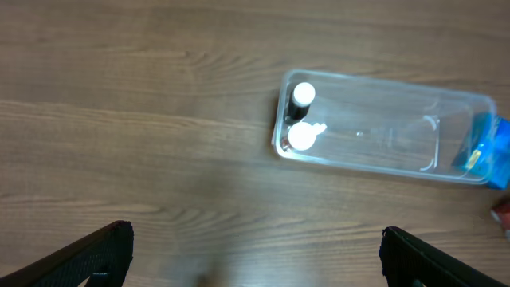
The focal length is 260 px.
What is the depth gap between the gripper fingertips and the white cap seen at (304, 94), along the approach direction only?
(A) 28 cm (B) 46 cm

(A)

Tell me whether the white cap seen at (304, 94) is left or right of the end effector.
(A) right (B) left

(A)

